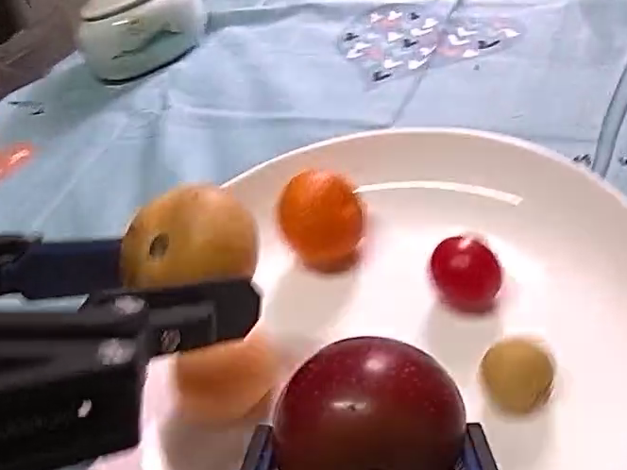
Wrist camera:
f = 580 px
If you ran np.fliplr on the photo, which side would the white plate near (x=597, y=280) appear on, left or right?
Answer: left
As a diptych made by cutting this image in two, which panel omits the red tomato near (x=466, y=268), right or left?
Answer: left
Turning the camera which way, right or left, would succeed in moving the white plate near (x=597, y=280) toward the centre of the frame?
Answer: right
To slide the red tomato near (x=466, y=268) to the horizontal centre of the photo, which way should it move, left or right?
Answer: left
